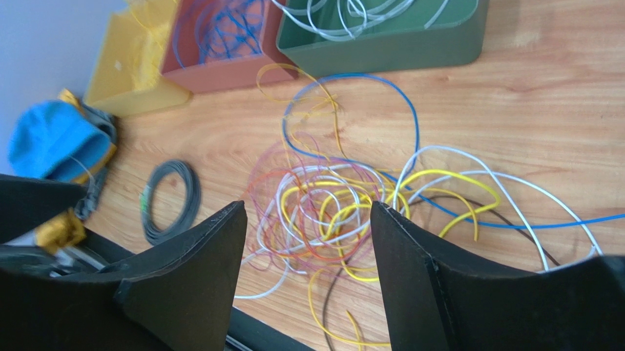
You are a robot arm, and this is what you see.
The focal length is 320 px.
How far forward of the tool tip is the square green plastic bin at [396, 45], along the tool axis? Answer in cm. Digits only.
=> 16.8
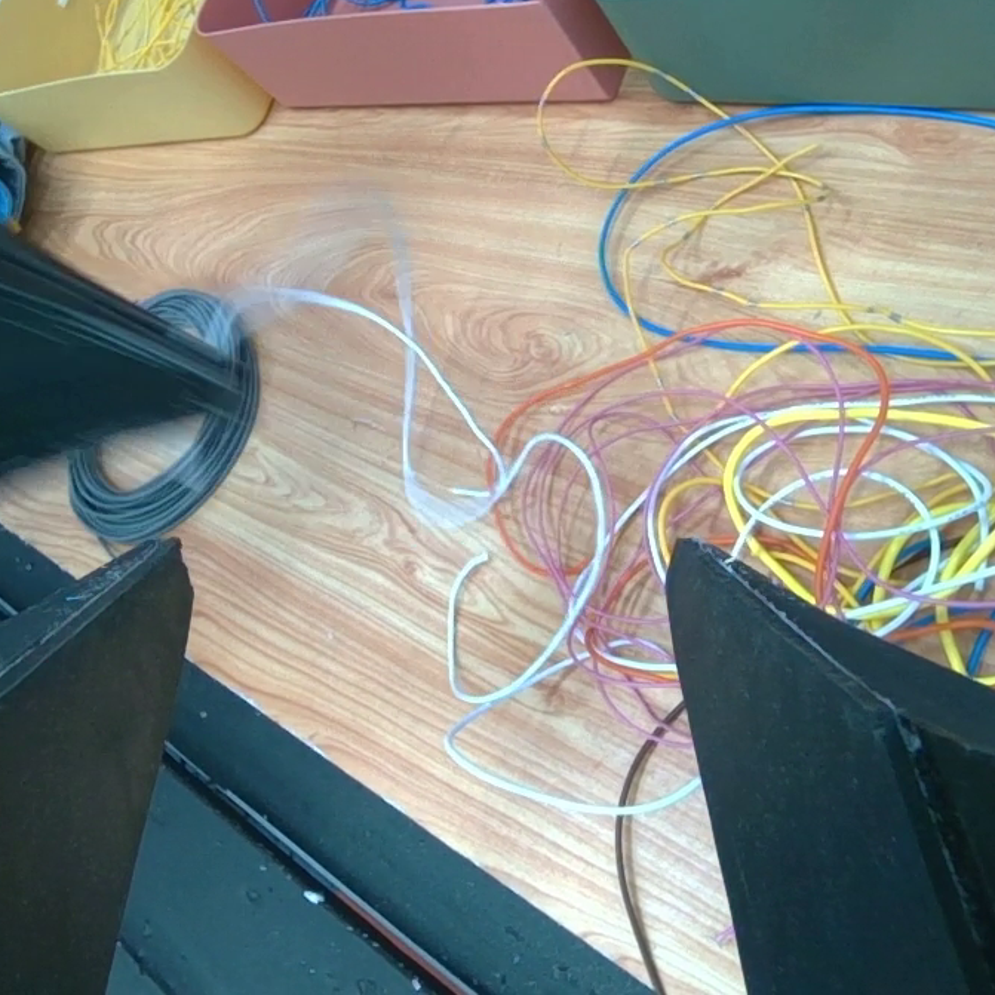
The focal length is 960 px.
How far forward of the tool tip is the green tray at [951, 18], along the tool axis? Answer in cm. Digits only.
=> 16.8
